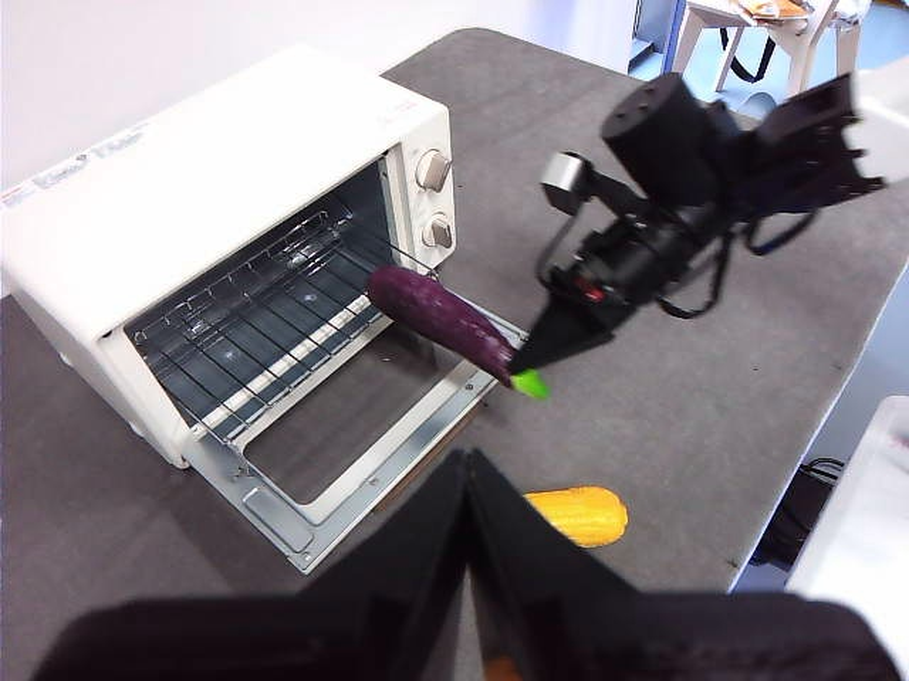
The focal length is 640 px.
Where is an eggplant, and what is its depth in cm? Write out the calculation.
Location: (408, 297)
Endpoints: (450, 349), (473, 309)
Apparent span = √((473 - 450)² + (349 - 309)²) = 46 px
Physical span ≈ 3.8 cm
Depth = focal length · physical span / apparent span = 640 · 3.8 / 46 = 52.9 cm
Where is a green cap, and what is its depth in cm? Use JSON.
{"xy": [526, 382], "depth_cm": 51.7}
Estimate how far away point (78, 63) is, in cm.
68.7
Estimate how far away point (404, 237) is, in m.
0.64
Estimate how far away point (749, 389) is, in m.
0.62
